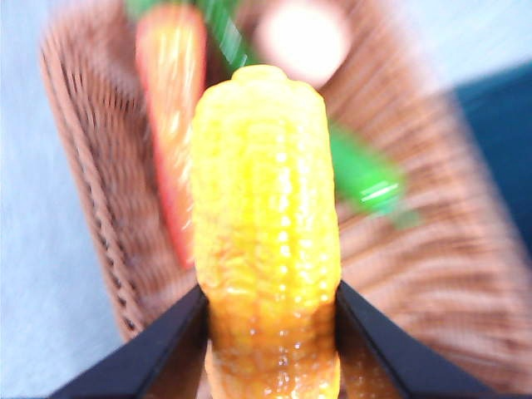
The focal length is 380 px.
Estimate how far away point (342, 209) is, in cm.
25.0
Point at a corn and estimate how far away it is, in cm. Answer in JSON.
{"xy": [267, 244], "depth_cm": 9.8}
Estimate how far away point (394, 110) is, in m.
0.226
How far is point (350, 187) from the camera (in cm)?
22.4
